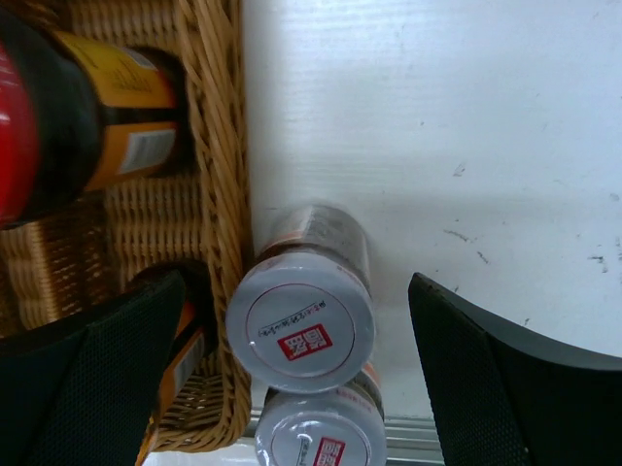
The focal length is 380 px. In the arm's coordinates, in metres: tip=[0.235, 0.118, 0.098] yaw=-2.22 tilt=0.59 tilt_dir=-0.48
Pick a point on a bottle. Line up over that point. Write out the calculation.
Bottle: pixel (301, 327)
Spot straight below the gripper: (295, 281)
Gap right in the picture: about 0.003 m
Gap up in the picture: about -0.019 m
Picture right, in the arm's axes = (cos(yaw), sin(yaw)) = (cos(-2.22), sin(-2.22)) = (-0.605, -0.797)
Picture up, in the arm's axes = (-sin(yaw), cos(yaw)) = (0.797, -0.605)
Move = gap right * picture right + gap up * picture up = 0.003 * (-0.605, -0.797) + (-0.019) * (0.797, -0.605) = (-0.017, 0.009) m
Target = tip + move = (0.235, 0.118) + (-0.017, 0.009) = (0.218, 0.127) m
Length of the move = sqrt((-0.017)^2 + 0.009^2) = 0.019 m
Lined up before the move (within 0.02 m)? 0.019 < 0.02, so yes
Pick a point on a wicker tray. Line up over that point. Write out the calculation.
Wicker tray: pixel (68, 261)
Spot straight below the gripper: (295, 281)
Gap right in the picture: about -0.136 m
Gap up in the picture: about -0.016 m, after correcting for the viewing angle (in raw pixels, the point is above the landing spot)
Picture right, in the arm's axes = (cos(yaw), sin(yaw)) = (cos(-2.22), sin(-2.22)) = (-0.605, -0.797)
Picture up, in the arm's axes = (-sin(yaw), cos(yaw)) = (0.797, -0.605)
Move = gap right * picture right + gap up * picture up = -0.136 * (-0.605, -0.797) + (-0.016) * (0.797, -0.605) = (0.070, 0.118) m
Target = tip + move = (0.235, 0.118) + (0.070, 0.118) = (0.305, 0.236) m
Length of the move = sqrt(0.070^2 + 0.118^2) = 0.137 m
Lined up before the move (within 0.02 m)? 0.137 >= 0.02, so no
